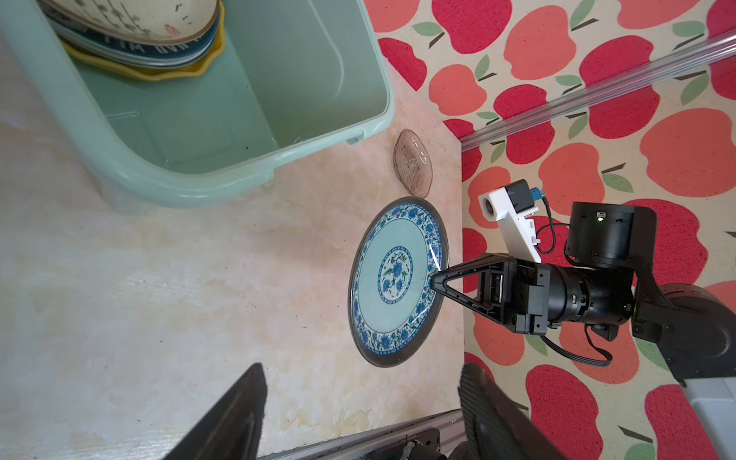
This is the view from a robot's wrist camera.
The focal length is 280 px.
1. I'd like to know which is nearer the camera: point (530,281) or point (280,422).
point (530,281)
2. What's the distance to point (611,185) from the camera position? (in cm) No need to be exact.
around 65 cm
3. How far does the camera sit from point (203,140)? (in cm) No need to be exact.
around 32 cm
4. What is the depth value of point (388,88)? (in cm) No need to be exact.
around 28 cm
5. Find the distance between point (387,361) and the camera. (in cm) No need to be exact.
around 27 cm
